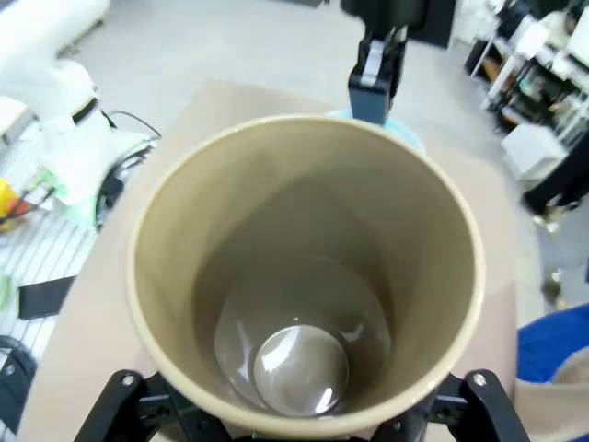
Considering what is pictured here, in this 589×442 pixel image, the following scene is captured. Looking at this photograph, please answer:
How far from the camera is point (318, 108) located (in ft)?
1.854

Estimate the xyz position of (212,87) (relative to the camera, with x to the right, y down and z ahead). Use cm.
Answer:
(-15.8, -26.0, 56.1)

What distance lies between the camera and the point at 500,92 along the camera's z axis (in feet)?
7.090

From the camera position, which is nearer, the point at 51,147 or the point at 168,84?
the point at 51,147

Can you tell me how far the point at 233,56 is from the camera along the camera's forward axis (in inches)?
81.83

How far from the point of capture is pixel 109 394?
0.080 metres

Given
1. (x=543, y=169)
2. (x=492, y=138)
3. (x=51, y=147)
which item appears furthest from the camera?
(x=492, y=138)

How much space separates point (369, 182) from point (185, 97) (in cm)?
196.4

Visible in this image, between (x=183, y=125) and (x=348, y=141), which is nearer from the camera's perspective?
(x=348, y=141)

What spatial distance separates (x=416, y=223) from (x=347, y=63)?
8.105 feet

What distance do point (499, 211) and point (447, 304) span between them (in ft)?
1.736

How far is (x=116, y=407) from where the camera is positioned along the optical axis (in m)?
0.076

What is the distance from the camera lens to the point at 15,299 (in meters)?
0.434

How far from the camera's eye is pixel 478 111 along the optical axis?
223.5cm

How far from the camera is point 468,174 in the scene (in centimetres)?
54.6

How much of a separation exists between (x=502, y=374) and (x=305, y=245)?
1.304ft

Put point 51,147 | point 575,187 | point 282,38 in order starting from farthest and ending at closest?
point 282,38, point 575,187, point 51,147

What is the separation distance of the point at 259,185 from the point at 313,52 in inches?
98.45

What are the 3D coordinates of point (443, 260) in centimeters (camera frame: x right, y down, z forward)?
(4.5, 1.0, 9.7)

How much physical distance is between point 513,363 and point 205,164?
0.479 m

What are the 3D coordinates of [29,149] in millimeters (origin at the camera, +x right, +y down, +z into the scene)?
(-639, -188, 595)

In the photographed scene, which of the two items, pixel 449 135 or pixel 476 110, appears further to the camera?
pixel 476 110

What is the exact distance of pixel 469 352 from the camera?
1.236 feet
